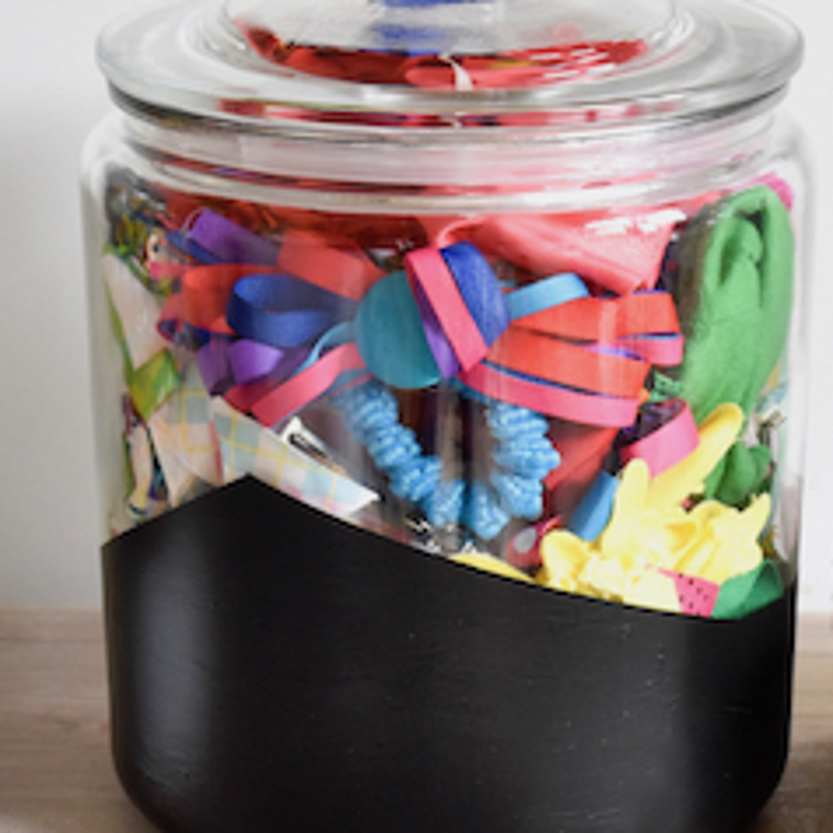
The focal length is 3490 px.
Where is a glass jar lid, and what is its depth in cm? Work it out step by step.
Location: (446, 26)
Opposite edges: (103, 33), (789, 26)
Span in pixels = √((789 - 103)² + (33 - 26)²) = 686 px
Real span ≈ 16.8 cm
Distance = focal length × real span / span in pixels = 3490 × 16.8 / 686 = 85.5 cm
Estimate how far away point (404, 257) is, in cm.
82.2
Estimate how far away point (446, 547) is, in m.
0.837
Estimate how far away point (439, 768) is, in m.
0.844
